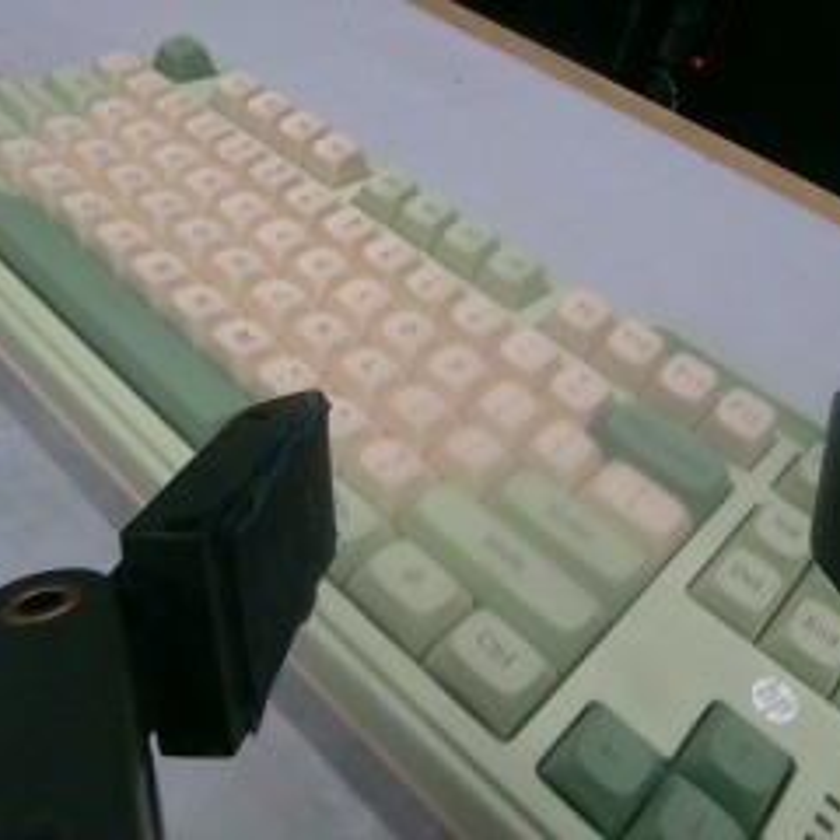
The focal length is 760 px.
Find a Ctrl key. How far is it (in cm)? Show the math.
Position in the image: (484, 663)
Edges: (452, 633), (531, 706)
Span in pixels = sqrt((531 - 452)^2 + (706 - 633)^2) = 108 px
Actual span: about 2.1 cm
Distance from the camera = focal length * actual span / span in pixels = 760 * 2.1 / 108 = 14.8 cm
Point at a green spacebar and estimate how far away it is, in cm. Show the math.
Position in the image: (166, 372)
Edges: (81, 337), (124, 290)
Span in pixels = sqrt((124 - 81)^2 + (337 - 290)^2) = 64 px
Actual span: about 1.6 cm
Distance from the camera = focal length * actual span / span in pixels = 760 * 1.6 / 64 = 19.0 cm
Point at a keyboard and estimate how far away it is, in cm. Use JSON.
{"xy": [589, 649], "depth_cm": 16.3}
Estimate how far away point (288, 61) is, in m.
0.42
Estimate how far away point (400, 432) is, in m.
0.19
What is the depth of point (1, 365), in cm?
21.3
